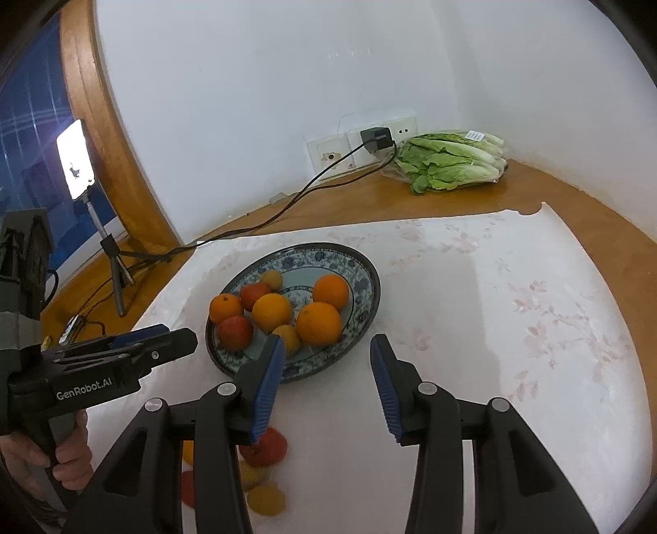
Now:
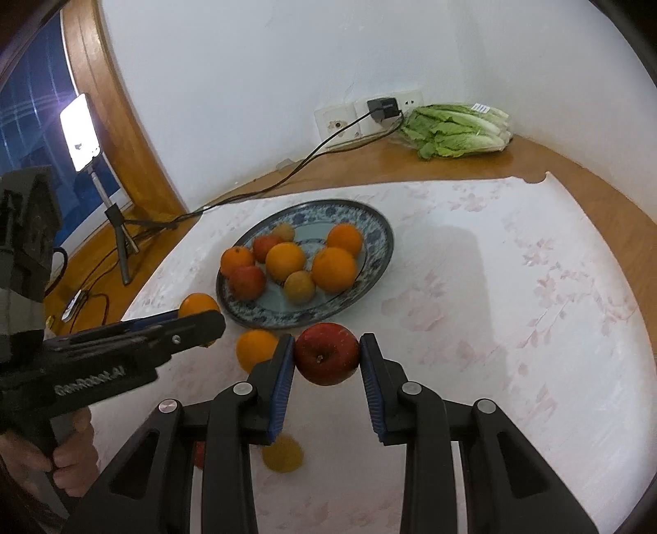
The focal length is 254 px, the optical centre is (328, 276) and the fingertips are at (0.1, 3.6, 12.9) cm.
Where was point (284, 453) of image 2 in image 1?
[267, 499]
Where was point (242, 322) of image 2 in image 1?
[229, 373]
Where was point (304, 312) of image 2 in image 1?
[290, 366]
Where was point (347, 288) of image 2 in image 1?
[331, 344]
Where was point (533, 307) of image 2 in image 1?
[523, 358]
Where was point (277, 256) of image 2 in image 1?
[263, 308]
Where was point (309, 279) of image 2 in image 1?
[294, 333]
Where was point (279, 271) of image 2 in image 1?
[265, 324]
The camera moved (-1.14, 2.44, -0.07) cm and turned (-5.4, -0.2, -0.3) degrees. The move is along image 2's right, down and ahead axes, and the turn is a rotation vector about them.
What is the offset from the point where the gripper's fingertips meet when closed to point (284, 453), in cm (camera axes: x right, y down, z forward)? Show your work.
In image 1: (267, 499)
Lens distortion: too large to triangulate
Depth by eye ≈ 11.3 cm
Right of the camera ≈ -2.4 cm
Down from the camera ≈ 9.8 cm
Offset = (right, down, depth) - fingertips = (-2.4, 9.8, 11.3) - (0.1, 3.6, 12.9) = (-2.5, 6.2, -1.6) cm
Between the fingers? no
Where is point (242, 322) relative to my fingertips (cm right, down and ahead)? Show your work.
In image 1: (229, 373)
Lens distortion: too large to triangulate
Depth by eye ≈ 19.0 cm
Right of the camera ≈ -6.8 cm
Down from the camera ≈ 3.6 cm
Offset = (right, down, depth) - fingertips = (-6.8, 3.6, 19.0) - (0.1, 3.6, 12.9) = (-6.9, 0.0, 6.1) cm
Between the fingers? no
